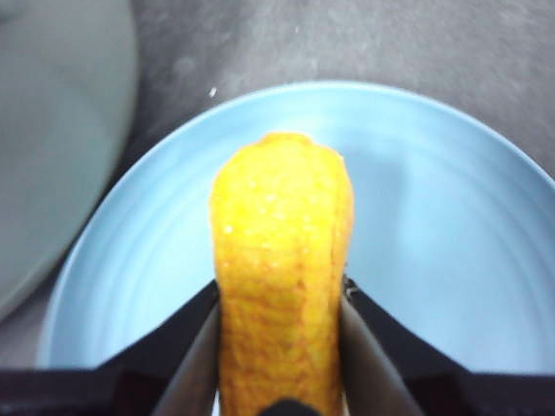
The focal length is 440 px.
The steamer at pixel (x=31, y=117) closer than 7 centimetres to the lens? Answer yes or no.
No
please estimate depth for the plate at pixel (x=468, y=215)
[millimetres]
173 millimetres
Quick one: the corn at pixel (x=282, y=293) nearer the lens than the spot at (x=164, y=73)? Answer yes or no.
Yes
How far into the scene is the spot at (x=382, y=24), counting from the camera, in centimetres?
21.2 centimetres
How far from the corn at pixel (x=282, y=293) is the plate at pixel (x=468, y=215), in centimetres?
10.6 centimetres
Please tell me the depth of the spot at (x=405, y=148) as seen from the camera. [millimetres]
180 millimetres
